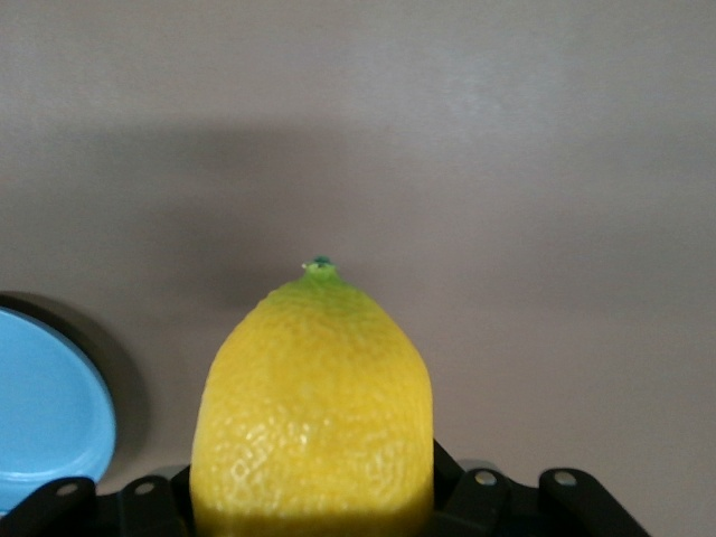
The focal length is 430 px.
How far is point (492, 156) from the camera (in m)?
0.302
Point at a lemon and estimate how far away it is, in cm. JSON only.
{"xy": [314, 433], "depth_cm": 8.6}
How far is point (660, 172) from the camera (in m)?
0.308
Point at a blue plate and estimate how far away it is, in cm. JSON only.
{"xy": [58, 424], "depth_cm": 35.1}
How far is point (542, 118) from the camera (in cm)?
29.4
